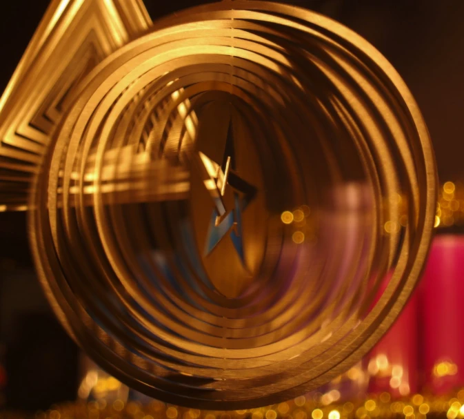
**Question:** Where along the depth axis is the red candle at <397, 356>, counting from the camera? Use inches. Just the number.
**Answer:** 25

